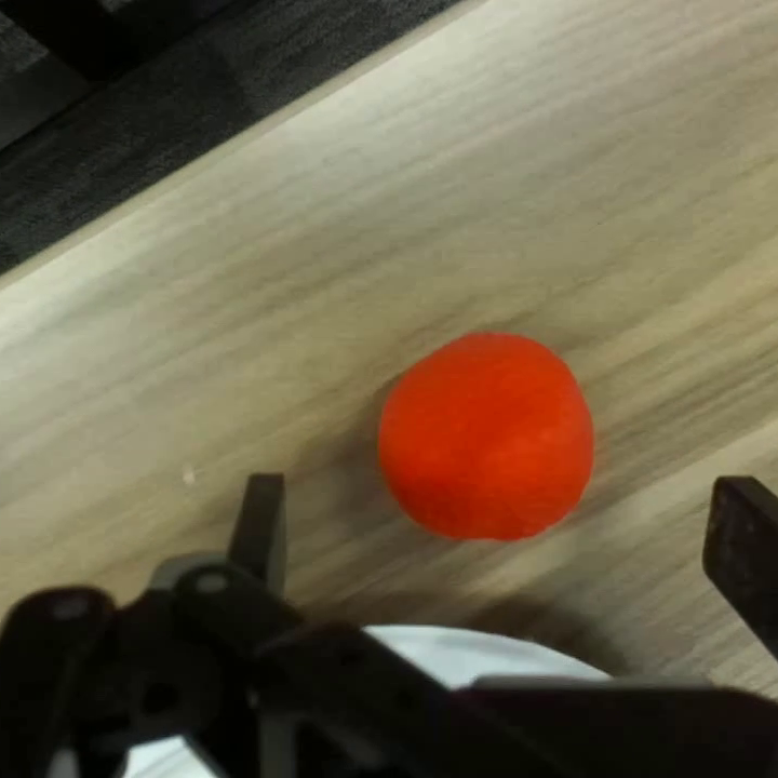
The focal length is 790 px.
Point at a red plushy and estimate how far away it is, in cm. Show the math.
Pixel: (487, 438)
Edges: (377, 436), (593, 436)
Span in the image = 593 - 377 = 216 px
Physical span ≈ 4.3 cm
Depth = focal length * physical span / span in the image = 790 * 4.3 / 216 = 15.7 cm
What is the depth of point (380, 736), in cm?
7.9
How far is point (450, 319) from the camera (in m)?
0.186
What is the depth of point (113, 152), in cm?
116.8
